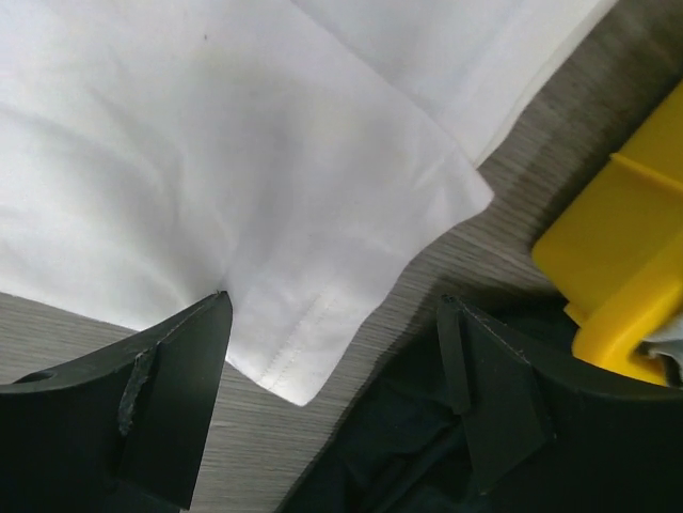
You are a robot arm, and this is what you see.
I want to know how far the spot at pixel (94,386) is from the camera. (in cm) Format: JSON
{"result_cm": 6.9}
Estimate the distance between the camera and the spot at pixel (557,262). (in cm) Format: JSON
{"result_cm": 16.4}
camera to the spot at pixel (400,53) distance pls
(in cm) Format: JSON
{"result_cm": 12.5}
